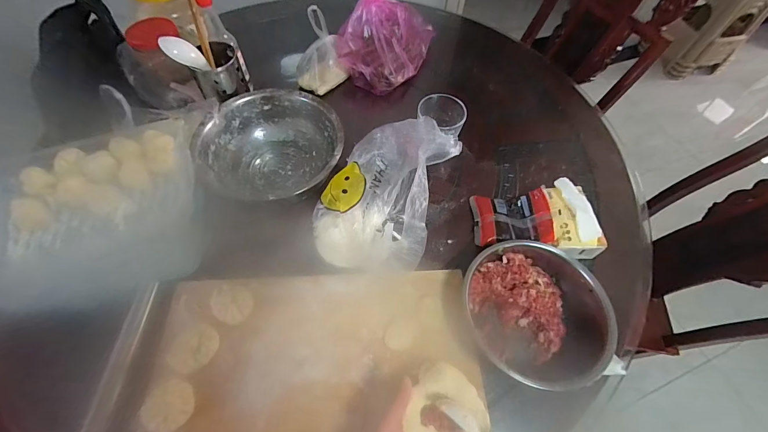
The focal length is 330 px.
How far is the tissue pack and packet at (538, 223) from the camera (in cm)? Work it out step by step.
Endpoints: (474, 235), (598, 219)
Actual size ≈ 24.1 cm
Size in the image = √((598 − 474)² + (235 − 219)²) = 125 px
Depth = focal length × actual size / size in the image = 330 × 24.1 / 125 = 63.6 cm
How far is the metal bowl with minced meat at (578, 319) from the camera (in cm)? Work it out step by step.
Endpoints: (466, 315), (615, 316)
Actual size ≈ 24.0 cm
Size in the image = √((615 − 466)² + (316 − 315)²) = 149 px
Depth = focal length × actual size / size in the image = 330 × 24.0 / 149 = 53.2 cm
